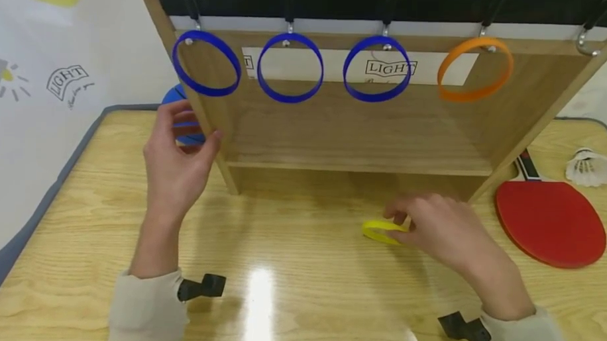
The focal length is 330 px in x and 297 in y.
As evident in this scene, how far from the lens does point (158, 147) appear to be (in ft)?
1.167

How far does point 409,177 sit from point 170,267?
0.396m

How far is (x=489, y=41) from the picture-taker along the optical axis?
0.266m

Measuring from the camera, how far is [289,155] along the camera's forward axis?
1.552 feet

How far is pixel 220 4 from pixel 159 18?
0.187 feet

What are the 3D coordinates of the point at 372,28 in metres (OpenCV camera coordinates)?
(0.059, -0.135, 0.280)

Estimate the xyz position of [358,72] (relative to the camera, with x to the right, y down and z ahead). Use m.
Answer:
(0.101, -0.199, 0.600)

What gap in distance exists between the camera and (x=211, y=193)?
55.6cm

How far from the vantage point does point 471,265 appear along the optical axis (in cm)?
32.6

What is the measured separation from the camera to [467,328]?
0.343 metres

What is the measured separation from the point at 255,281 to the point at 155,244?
17.1cm

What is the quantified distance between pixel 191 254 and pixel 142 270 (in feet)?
0.513

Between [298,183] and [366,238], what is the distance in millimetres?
151

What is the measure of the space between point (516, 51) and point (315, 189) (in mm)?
357

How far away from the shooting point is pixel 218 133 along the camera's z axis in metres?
0.418

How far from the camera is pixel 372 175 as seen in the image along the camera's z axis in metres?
0.568

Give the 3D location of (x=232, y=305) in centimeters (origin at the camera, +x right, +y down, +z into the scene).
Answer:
(-9.5, 20.0, 45.0)

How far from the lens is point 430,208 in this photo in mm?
370
